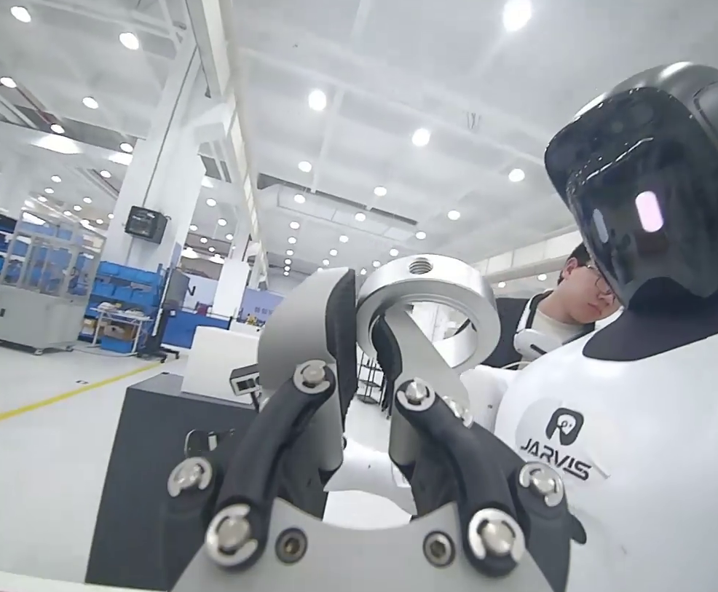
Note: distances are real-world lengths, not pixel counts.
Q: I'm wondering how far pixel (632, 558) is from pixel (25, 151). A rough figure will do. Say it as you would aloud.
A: one thousand eighteen centimetres
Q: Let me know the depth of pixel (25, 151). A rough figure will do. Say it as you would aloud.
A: six hundred eighty-three centimetres
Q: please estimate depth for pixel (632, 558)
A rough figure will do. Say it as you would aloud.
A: twenty-one centimetres
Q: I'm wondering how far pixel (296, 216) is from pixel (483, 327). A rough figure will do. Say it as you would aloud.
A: nine hundred eighteen centimetres
